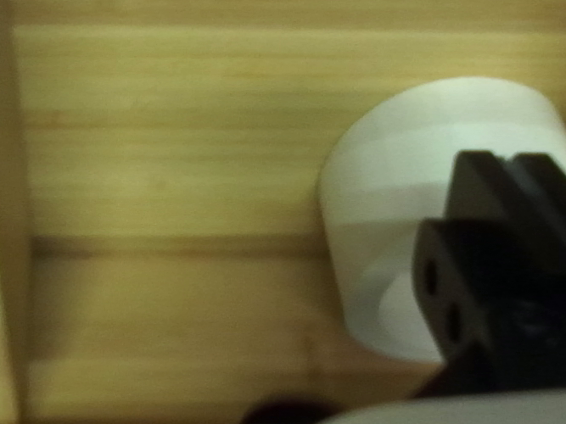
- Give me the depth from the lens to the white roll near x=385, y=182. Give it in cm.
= 22.0
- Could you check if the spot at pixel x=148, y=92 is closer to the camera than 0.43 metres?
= yes
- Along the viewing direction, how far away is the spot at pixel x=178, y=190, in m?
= 0.247
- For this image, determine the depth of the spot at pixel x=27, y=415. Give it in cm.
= 21.9
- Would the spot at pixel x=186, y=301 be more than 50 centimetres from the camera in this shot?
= no
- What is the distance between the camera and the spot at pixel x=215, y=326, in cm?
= 25.0
